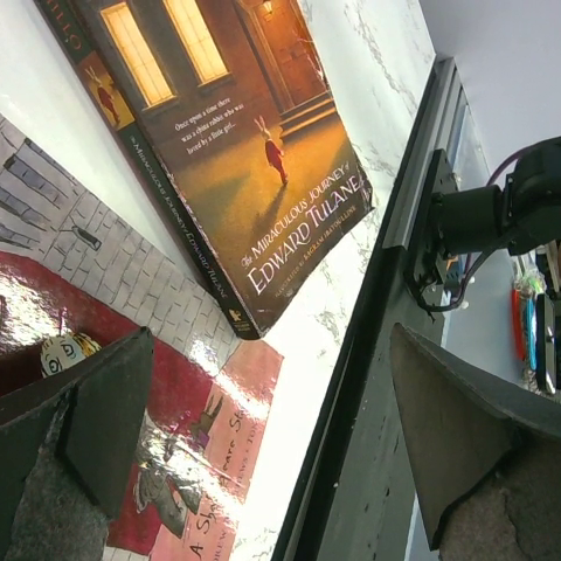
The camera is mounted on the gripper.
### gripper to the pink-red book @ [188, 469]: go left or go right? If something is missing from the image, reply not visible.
Left

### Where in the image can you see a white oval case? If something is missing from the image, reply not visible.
not visible

